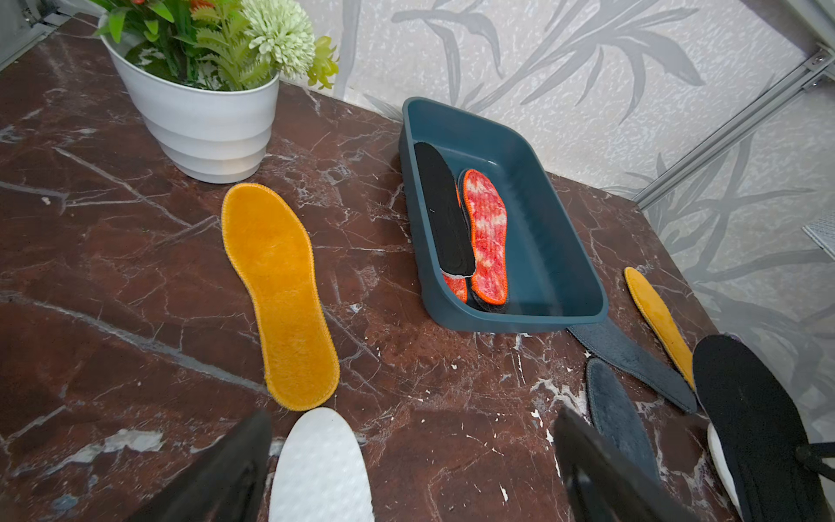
> If the flower pot @ column 210, row 129 stays put, which way does the black insole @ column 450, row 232 go to reach it, right or left?
Left
> When the flower pot @ column 210, row 129 is moved over to the black insole, does it end up farther from the camera or closer to it?
Farther
> vertically in the picture, does the flower pot @ column 210, row 129 go down or up to reach the black insole?
Down
